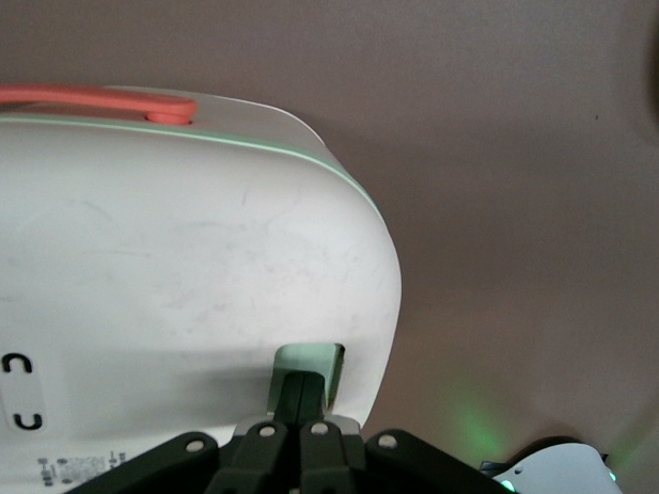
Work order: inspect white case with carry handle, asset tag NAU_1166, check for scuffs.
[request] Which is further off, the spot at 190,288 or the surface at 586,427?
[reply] The surface at 586,427
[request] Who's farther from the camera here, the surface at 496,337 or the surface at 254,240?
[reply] The surface at 496,337
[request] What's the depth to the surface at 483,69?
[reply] 29 cm
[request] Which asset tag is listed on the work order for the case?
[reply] NAU_1166
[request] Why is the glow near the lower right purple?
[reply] It's actually green.
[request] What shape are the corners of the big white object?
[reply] Its visible corners are broadly rounded.
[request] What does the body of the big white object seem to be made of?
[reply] Probably smooth plastic
